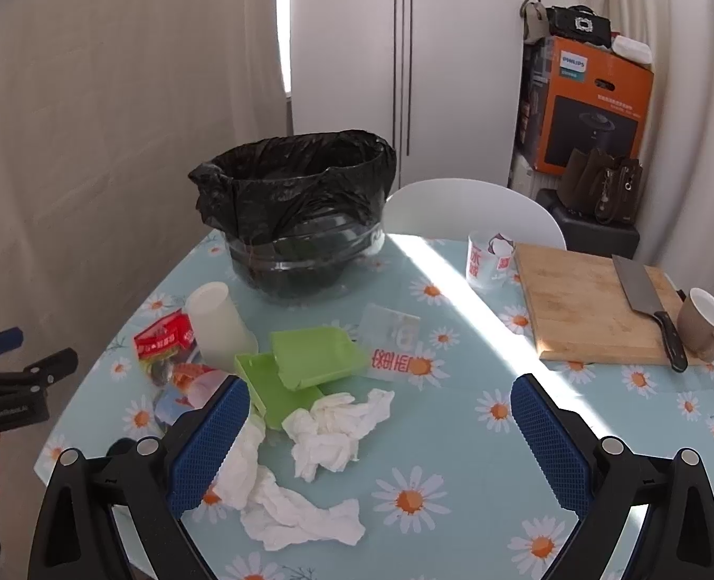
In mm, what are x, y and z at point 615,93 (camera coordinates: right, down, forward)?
(882, -686, 697)

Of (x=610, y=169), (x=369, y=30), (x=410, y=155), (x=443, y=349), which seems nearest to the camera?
(x=443, y=349)

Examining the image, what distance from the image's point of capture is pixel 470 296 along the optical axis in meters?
0.443

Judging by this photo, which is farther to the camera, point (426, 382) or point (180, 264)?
point (180, 264)

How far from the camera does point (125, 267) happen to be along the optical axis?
61.4 centimetres

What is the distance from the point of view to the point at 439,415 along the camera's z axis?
0.305 m

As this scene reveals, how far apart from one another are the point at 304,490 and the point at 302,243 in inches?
10.14

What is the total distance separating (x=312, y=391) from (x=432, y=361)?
140 mm

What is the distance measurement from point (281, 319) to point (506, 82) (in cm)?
128.7

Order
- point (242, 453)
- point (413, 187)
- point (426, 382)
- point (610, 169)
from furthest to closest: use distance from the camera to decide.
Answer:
1. point (610, 169)
2. point (413, 187)
3. point (426, 382)
4. point (242, 453)

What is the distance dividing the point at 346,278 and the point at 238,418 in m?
0.352

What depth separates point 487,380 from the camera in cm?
33.2

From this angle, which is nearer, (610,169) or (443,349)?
(443,349)

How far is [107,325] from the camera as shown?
1.879 ft

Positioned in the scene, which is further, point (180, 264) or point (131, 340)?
point (180, 264)

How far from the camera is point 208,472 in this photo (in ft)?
0.250

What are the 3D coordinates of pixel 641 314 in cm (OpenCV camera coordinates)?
(43.9, 4.0, 35.8)

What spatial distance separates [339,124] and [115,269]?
43.45 inches

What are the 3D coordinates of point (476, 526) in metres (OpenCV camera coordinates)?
(0.099, 0.204, 0.210)

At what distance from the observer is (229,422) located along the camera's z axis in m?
0.094

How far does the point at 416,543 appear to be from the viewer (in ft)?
0.673

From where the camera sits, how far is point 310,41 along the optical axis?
42.60 inches

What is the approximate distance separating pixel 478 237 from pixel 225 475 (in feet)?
1.439
